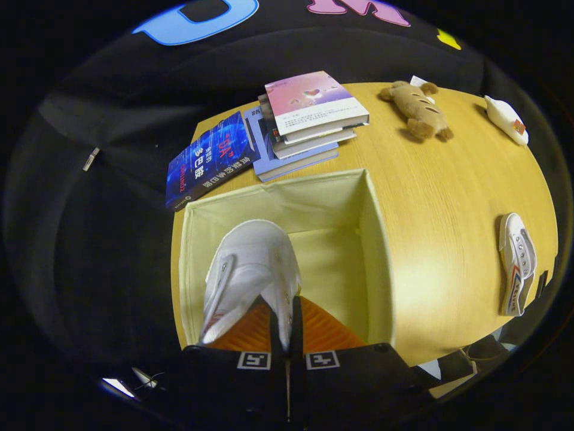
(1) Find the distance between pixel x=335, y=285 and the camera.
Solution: Pixel x=335, y=285 has a depth from the camera of 0.282 metres.
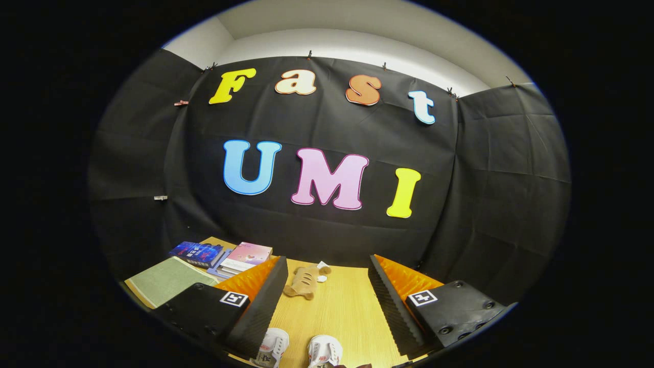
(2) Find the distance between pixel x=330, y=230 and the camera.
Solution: Pixel x=330, y=230 has a depth from the camera of 0.838 metres.
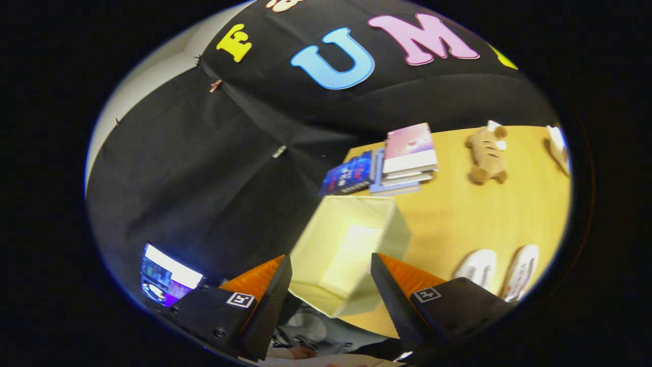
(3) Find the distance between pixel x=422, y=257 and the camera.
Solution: Pixel x=422, y=257 has a depth from the camera of 0.316 metres.
